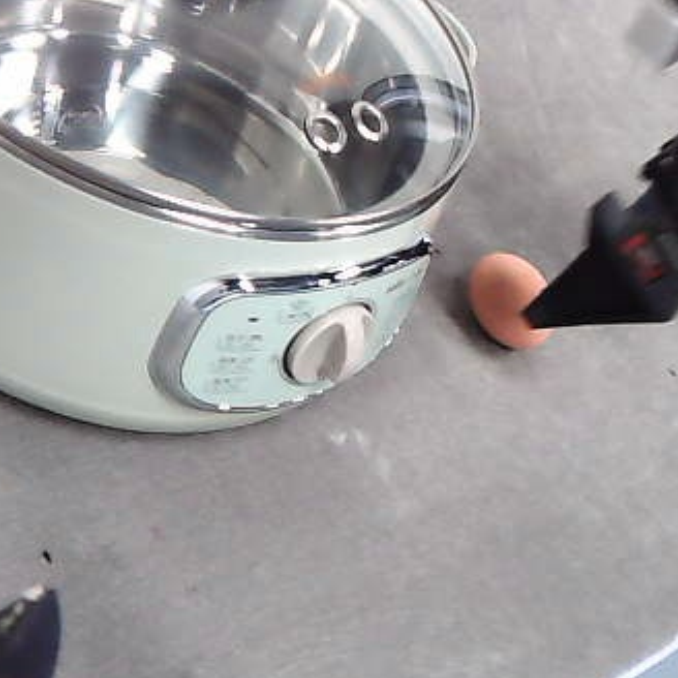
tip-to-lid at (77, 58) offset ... left by 13 centimetres; up by 8 centimetres; forward by 34 centimetres
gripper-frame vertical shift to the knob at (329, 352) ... down by 3 centimetres
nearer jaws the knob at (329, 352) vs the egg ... the knob
